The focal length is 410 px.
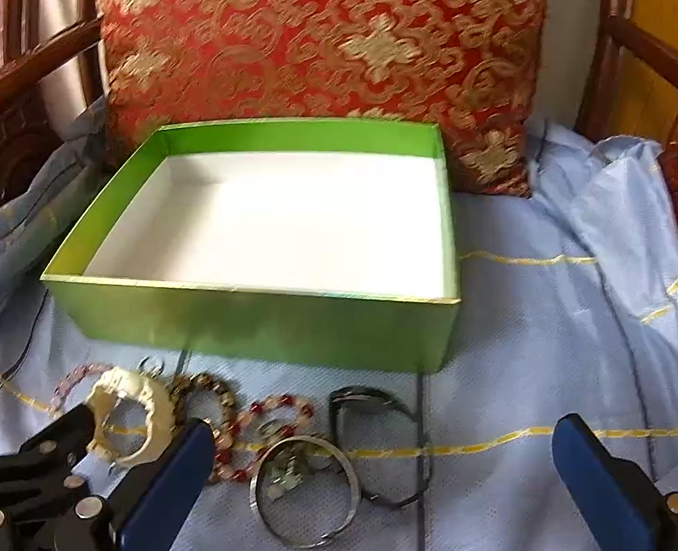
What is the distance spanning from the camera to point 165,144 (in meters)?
0.375

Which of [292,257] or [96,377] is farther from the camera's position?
[292,257]

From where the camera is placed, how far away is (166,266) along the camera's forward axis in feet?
1.070

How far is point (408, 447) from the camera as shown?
21.5 centimetres

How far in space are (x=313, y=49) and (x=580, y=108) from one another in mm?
393

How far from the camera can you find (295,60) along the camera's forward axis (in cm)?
30.6

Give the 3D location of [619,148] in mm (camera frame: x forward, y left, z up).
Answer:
(343, -294, 144)

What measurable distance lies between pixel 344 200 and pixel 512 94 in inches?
7.26

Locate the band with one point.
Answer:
(382, 446)

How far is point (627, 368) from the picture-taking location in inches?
8.95

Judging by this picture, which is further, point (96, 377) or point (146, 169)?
point (146, 169)

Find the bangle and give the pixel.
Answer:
(305, 492)

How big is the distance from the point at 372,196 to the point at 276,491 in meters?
0.266

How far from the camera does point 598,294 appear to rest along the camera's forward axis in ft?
0.914

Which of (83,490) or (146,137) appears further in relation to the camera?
(146,137)

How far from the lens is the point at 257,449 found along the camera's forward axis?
0.719ft

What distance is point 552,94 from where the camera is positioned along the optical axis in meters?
0.489

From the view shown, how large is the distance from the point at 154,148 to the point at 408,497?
37.3 cm

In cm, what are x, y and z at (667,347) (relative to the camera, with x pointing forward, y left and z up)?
(22.7, -24.5, -5.0)
